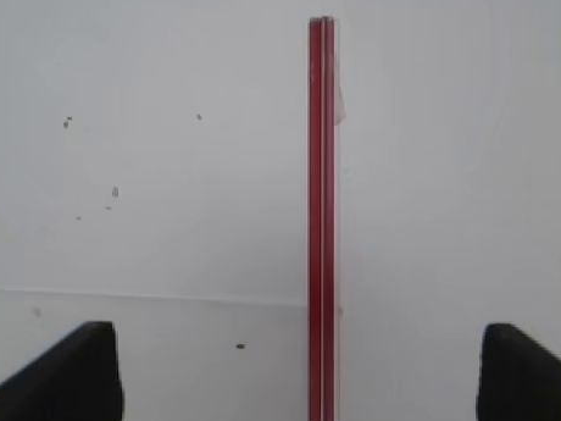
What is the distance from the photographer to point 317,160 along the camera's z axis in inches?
9.60

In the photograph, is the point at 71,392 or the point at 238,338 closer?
the point at 71,392

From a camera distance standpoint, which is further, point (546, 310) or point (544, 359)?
point (546, 310)

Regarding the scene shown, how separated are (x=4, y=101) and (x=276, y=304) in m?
0.137

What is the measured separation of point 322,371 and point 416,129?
106mm

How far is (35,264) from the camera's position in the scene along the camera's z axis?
0.244m

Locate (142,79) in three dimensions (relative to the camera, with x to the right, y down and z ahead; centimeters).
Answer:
(-5.6, -5.3, 24.5)

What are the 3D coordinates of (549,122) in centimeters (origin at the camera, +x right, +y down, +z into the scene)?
(11.1, -3.6, 24.3)

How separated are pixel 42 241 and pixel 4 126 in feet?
0.160

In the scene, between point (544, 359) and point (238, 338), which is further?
point (238, 338)

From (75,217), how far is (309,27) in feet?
0.403

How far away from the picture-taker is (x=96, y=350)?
0.352 feet

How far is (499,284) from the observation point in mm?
242

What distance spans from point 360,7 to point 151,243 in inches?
5.09

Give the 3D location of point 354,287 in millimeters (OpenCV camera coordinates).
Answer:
(30, 31, 242)

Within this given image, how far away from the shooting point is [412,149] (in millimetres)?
243

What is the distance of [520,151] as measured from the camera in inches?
9.57

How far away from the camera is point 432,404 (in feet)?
0.790

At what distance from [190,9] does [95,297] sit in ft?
0.404

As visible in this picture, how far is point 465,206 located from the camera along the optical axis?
243 millimetres

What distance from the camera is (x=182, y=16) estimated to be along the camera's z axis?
24.6 centimetres
